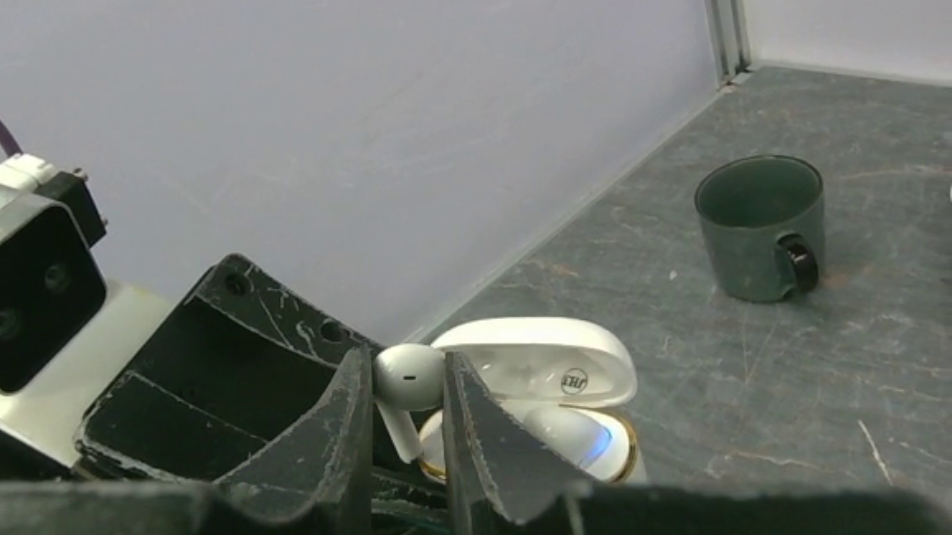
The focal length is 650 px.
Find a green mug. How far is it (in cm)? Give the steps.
Position in the image: (759, 203)
Opposite edges: (757, 156), (762, 301)
Size in pixels = √((762 − 757)² + (301 − 156)²) = 145 px
Actual size ≈ 11.8 cm
Distance = focal length × actual size / size in pixels = 650 × 11.8 / 145 = 52.9 cm
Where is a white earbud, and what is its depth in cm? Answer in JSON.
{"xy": [408, 369], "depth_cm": 14.5}
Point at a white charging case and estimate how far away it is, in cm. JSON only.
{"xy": [535, 360], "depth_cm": 15.6}
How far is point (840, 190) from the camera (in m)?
0.58
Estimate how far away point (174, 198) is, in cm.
57.1
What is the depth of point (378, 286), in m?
0.71
